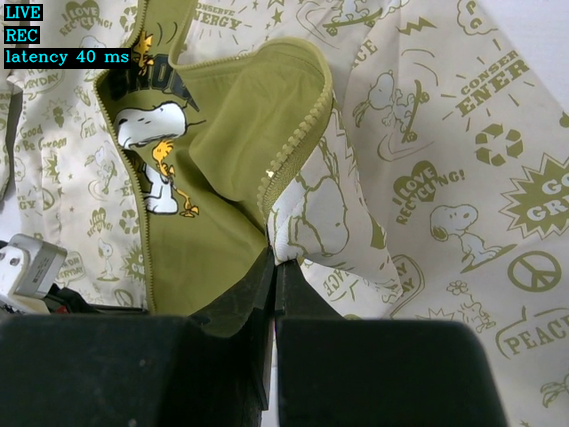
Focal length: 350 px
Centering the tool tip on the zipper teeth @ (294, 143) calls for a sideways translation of 7 millimeters right.
